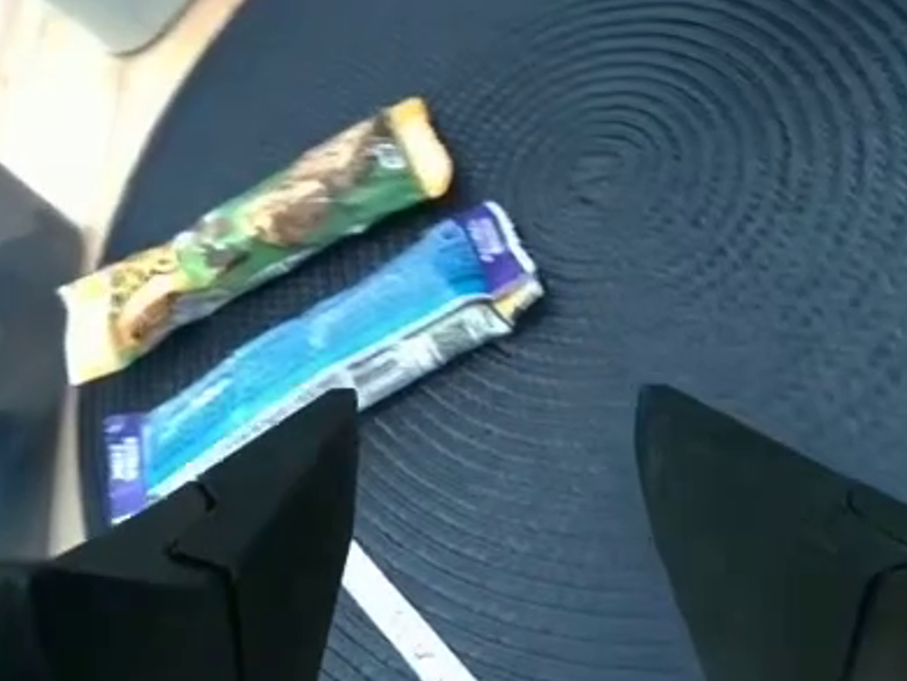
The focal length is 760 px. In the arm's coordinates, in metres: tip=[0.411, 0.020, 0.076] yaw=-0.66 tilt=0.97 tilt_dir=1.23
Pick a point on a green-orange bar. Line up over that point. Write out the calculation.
Green-orange bar: at (268, 226)
Going straight down, the gripper lands at: (625, 541)
Offset right in the image ≈ -0.088 m
Offset up in the image ≈ 0.096 m
Image right, in the arm's axes = (cos(yaw), sin(yaw)) = (cos(-0.66), sin(-0.66)) = (0.790, -0.613)
Image up, in the arm's axes = (-sin(yaw), cos(yaw)) = (0.613, 0.790)
Move = offset right * image right + offset up * image up = -0.088 * (0.790, -0.613) + 0.096 * (0.613, 0.790) = (-0.011, 0.130) m
Goal = tip + move = (0.411, 0.020) + (-0.011, 0.130) = (0.400, 0.150) m
Length of the move = sqrt((-0.011)^2 + 0.130^2) = 0.130 m
Lined up before moving (within 0.02 m)? 0.130 >= 0.02, so no
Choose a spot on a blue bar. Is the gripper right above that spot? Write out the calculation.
Blue bar: at (315, 359)
Going straight down, the gripper lands at: (625, 541)
Offset right in the image ≈ -0.072 m
Offset up in the image ≈ 0.050 m
Image right, in the arm's axes = (cos(yaw), sin(yaw)) = (cos(-0.66), sin(-0.66)) = (0.790, -0.613)
Image up, in the arm's axes = (-sin(yaw), cos(yaw)) = (0.613, 0.790)
Move = offset right * image right + offset up * image up = -0.072 * (0.790, -0.613) + 0.050 * (0.613, 0.790) = (-0.026, 0.084) m
Goal = tip + move = (0.411, 0.020) + (-0.026, 0.084) = (0.385, 0.104) m
Length of the move = sqrt((-0.026)^2 + 0.084^2) = 0.088 m
Lined up (within 0.02 m)? 0.088 >= 0.02, so no
